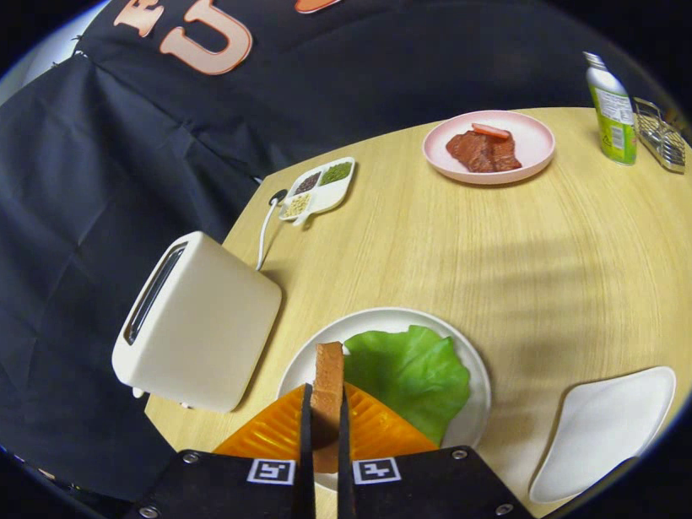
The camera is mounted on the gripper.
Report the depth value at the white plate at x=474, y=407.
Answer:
0.169 meters
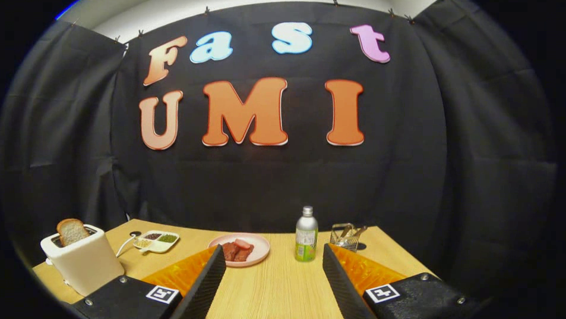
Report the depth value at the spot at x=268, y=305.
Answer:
0.298 meters
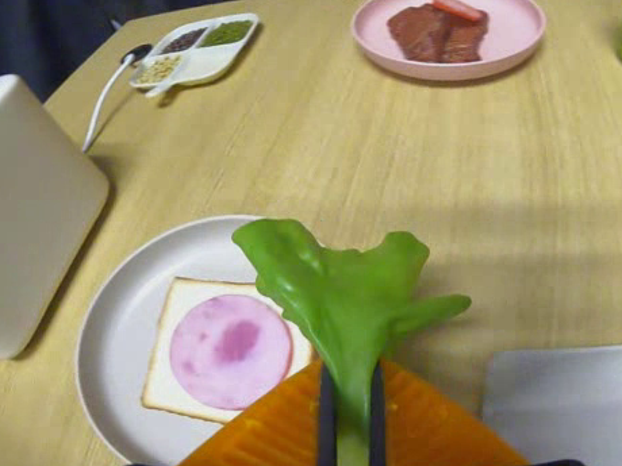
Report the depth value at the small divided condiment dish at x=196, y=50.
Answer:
0.504 meters
